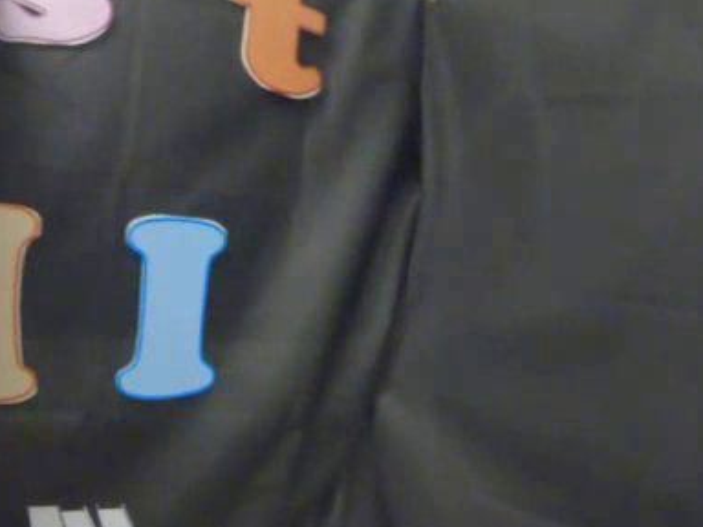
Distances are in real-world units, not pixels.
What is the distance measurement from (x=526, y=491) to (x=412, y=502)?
0.723ft

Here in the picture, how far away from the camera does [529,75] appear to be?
87.1cm

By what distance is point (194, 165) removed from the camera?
83.4 cm

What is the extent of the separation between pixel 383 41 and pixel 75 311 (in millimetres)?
764

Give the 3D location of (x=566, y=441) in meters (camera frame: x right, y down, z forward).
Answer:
(0.314, 0.252, 0.738)

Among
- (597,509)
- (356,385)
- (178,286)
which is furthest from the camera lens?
(356,385)

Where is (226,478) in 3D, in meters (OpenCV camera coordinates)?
(-0.190, 0.394, 0.863)

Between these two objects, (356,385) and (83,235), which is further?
(356,385)

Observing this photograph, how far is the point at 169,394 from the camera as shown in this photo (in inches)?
31.92

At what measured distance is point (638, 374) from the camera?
2.258 ft

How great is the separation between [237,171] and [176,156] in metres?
0.099

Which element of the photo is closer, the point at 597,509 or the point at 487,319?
the point at 597,509

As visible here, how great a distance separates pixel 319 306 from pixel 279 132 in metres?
0.322

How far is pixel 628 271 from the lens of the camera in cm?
72.6

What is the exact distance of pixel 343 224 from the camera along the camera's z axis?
37.04 inches

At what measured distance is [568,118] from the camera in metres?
0.817

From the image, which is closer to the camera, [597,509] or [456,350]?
[597,509]

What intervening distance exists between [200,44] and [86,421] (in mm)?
684

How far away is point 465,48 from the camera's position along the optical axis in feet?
3.169

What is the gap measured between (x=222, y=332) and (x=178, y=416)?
163mm

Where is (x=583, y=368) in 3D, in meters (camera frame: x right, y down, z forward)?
(0.327, 0.141, 0.748)

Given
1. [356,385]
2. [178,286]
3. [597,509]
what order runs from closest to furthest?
[597,509] < [178,286] < [356,385]

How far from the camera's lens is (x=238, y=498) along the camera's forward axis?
89.1 centimetres
